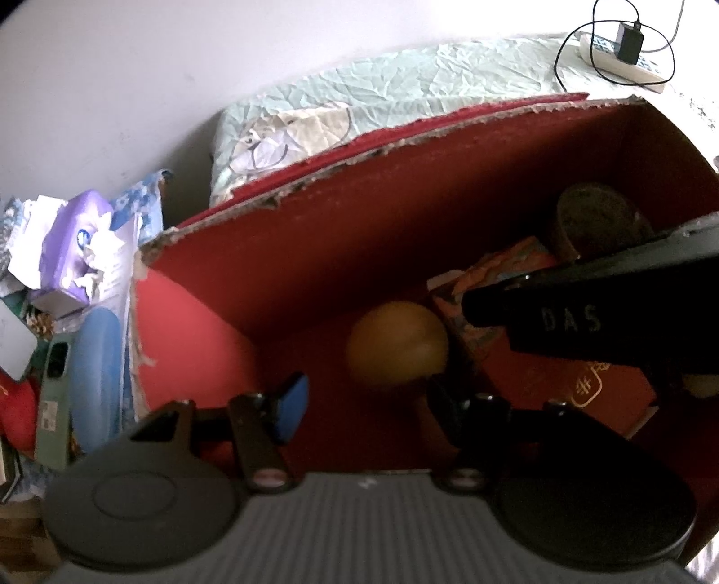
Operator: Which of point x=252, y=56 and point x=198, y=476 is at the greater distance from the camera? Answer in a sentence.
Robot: That would be point x=252, y=56.
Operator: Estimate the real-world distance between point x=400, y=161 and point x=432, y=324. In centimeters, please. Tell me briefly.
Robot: Best guess: 8.4 cm.
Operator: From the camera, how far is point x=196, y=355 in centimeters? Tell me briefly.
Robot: Roughly 14.4 cm from the viewpoint.
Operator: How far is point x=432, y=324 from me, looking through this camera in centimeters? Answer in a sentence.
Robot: The depth is 17.4 cm.
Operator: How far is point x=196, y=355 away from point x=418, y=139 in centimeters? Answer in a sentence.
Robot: The distance is about 14.0 cm.
